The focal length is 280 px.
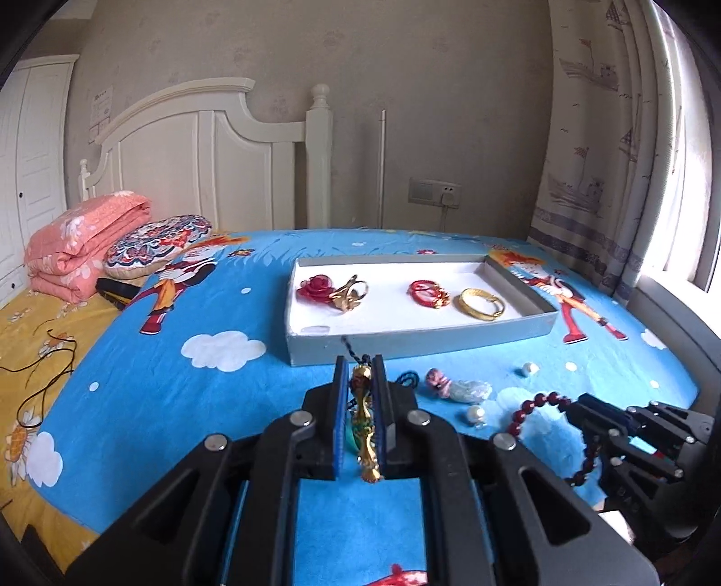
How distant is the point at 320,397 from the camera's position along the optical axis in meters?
0.091

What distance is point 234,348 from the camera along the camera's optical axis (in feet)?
0.797

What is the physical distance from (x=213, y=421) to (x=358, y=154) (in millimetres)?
873

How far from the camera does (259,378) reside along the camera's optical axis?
213 mm

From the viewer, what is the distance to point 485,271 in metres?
0.405

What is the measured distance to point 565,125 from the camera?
46.9cm

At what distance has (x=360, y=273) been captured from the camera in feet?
1.206

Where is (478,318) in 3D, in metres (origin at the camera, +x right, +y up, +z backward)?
(0.135, -0.024, -0.295)

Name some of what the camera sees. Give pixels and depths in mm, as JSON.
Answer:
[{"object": "grey tray", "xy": [419, 345], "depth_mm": 237}]

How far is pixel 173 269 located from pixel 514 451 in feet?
1.583

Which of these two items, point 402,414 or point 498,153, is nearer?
point 402,414

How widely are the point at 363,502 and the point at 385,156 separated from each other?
910 mm

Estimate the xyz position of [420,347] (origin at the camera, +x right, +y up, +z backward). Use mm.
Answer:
(54, -44, -239)

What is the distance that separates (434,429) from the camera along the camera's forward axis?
7.0cm

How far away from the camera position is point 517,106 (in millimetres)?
669

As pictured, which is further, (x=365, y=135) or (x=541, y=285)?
(x=365, y=135)

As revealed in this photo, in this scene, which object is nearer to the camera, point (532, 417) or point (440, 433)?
point (440, 433)

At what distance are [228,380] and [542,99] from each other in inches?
45.61
